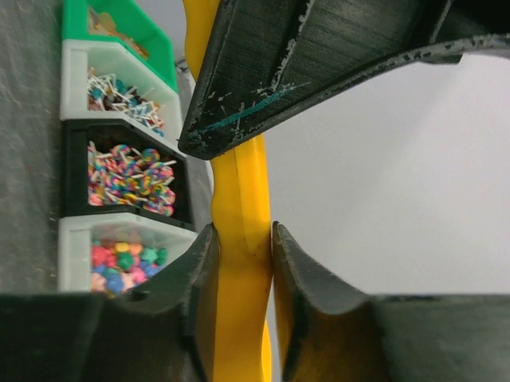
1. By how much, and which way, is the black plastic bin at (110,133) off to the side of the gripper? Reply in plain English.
For the black plastic bin at (110,133): 0.171 m left.
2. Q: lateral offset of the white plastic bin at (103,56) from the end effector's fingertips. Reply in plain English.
0.195 m left, more or less.
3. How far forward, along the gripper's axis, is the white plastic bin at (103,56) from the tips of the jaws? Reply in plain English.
The white plastic bin at (103,56) is 0.348 m ahead.
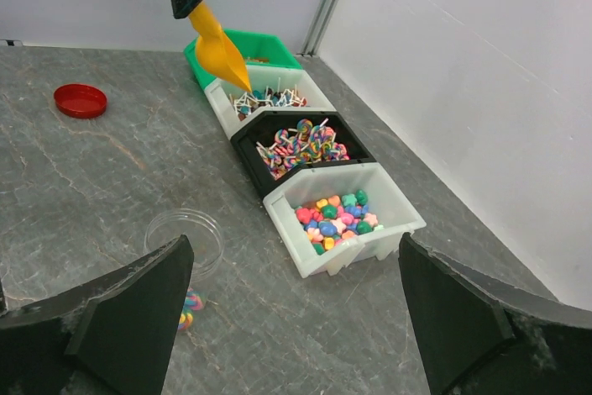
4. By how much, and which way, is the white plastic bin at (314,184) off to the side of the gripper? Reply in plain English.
For the white plastic bin at (314,184): 0.022 m right.
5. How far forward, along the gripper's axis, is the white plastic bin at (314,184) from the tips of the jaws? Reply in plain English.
The white plastic bin at (314,184) is 0.246 m ahead.
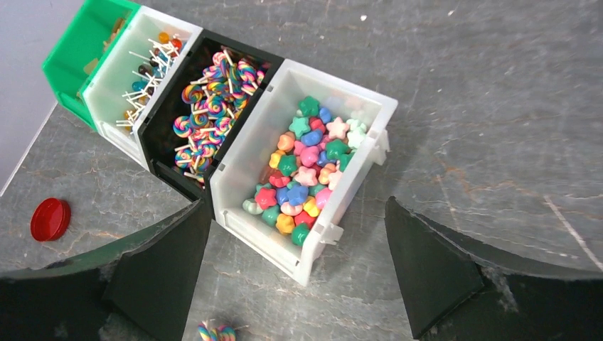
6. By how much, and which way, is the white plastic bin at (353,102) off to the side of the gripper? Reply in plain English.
For the white plastic bin at (353,102): 0.051 m right.
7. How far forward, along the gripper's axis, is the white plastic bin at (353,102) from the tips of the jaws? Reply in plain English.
The white plastic bin at (353,102) is 0.149 m ahead.
